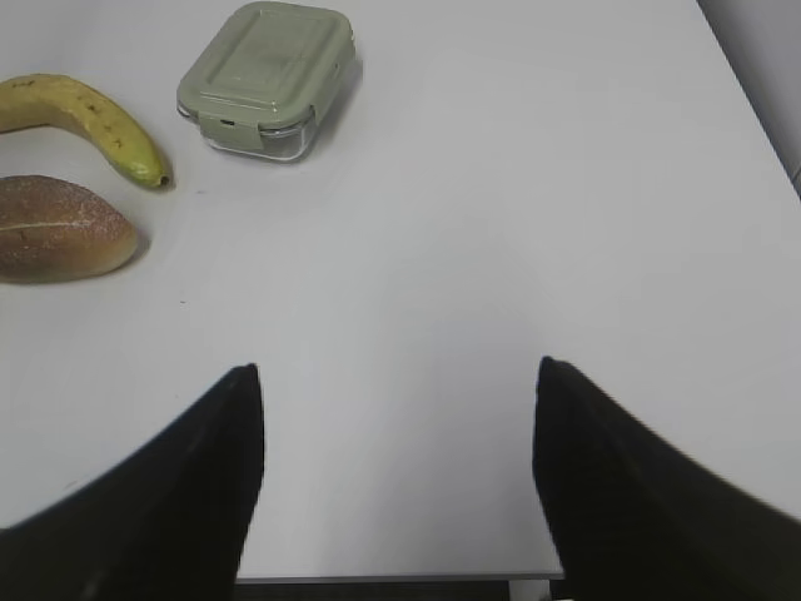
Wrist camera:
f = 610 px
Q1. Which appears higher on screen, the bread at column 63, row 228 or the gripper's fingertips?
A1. The bread at column 63, row 228.

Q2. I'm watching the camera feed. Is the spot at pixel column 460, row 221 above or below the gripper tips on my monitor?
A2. Above.

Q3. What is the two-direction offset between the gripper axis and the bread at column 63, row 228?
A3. Left 7.9 inches and down 2.2 inches.

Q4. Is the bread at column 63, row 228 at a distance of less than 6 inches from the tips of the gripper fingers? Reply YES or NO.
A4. NO.

